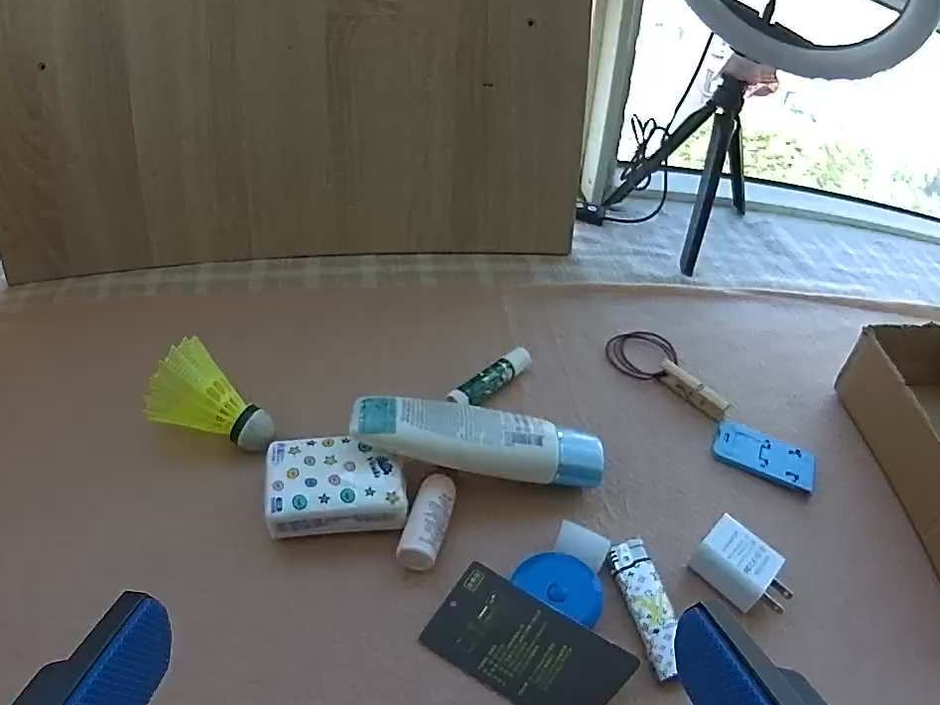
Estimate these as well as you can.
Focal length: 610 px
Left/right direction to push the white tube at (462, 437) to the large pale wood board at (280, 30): left.
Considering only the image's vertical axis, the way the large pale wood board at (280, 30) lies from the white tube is up.
